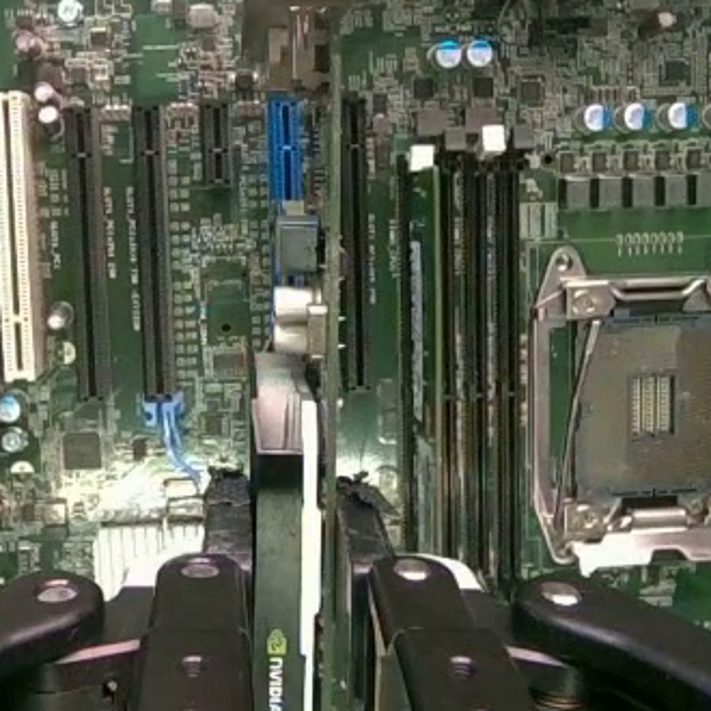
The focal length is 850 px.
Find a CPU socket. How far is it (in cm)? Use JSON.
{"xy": [656, 444], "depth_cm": 27.1}
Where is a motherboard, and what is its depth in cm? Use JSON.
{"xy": [600, 186], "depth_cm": 26.0}
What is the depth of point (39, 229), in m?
0.262
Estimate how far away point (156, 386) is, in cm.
26.0
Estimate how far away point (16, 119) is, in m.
0.248
